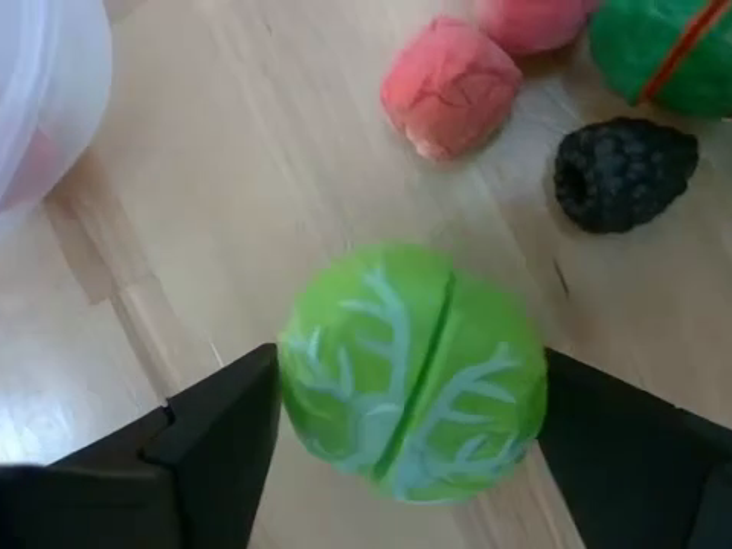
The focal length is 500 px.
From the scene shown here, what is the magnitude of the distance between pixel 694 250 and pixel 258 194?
104mm

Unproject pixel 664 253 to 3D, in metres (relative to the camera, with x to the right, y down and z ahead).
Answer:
(0.066, -0.005, 0.110)

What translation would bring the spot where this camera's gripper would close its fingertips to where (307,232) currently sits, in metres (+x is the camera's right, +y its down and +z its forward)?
(-0.024, -0.031, 0.018)

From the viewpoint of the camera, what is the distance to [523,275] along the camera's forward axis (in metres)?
0.12

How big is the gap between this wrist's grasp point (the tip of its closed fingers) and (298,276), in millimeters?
38

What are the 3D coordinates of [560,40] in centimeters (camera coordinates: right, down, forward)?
(3.8, -4.6, 9.6)

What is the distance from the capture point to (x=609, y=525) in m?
0.08

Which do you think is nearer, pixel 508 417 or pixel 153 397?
pixel 508 417

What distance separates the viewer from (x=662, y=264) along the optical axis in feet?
0.36

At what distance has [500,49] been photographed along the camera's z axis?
3.85 inches

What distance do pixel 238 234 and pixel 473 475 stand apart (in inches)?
3.27

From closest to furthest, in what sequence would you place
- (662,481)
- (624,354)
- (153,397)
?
(662,481) → (624,354) → (153,397)

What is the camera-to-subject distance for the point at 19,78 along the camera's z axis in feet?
0.31

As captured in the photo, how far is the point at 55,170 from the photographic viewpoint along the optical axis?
0.434 ft

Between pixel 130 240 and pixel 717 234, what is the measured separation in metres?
0.15

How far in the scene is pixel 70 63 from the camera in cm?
13.9

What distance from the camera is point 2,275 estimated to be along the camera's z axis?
14.6 centimetres

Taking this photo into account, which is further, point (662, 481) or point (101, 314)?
point (101, 314)

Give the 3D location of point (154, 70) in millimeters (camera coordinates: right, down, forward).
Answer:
(-58, -56, 134)

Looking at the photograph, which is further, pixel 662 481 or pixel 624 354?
pixel 624 354

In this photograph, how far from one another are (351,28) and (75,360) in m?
0.12

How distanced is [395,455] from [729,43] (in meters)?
0.09

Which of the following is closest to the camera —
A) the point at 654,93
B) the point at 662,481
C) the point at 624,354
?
the point at 662,481

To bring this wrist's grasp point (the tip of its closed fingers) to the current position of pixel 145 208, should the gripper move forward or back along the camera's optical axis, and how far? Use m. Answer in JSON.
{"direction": "forward", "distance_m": 0.027}

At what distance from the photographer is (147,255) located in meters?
0.14

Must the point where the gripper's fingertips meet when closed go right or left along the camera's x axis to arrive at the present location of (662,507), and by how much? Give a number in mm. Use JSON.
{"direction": "right", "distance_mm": 31}

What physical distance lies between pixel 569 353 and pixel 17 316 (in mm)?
156
